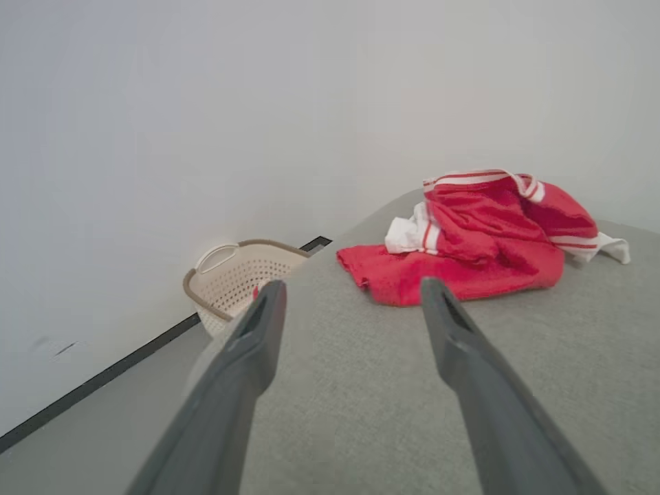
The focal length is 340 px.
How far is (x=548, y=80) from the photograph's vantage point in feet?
1.799

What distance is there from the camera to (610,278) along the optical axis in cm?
30.4

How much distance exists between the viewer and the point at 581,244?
1.062ft

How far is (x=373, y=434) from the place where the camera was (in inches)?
8.66

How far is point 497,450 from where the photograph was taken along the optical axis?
58 mm

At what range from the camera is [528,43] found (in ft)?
1.784

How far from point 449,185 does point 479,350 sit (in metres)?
0.337

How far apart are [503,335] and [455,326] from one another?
21.6 centimetres

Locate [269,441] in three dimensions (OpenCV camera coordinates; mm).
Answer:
(-39, 126, 224)

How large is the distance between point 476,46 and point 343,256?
0.521 meters

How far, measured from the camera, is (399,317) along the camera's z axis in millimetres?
288

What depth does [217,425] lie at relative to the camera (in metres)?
0.065

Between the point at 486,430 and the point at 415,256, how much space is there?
27.5cm

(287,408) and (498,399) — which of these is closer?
(498,399)

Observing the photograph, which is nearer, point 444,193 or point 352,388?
point 352,388

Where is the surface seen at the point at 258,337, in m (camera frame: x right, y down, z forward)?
(-0.017, 0.022, 0.084)

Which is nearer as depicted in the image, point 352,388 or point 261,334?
point 261,334

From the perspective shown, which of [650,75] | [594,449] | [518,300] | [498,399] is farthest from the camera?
[650,75]

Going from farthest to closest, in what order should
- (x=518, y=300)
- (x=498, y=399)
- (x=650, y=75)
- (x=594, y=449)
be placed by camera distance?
(x=650, y=75) → (x=518, y=300) → (x=594, y=449) → (x=498, y=399)

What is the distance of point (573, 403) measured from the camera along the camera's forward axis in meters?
0.215

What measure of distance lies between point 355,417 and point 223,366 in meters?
0.181

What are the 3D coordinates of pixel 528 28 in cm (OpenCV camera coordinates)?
(33.8, -37.5, 53.3)
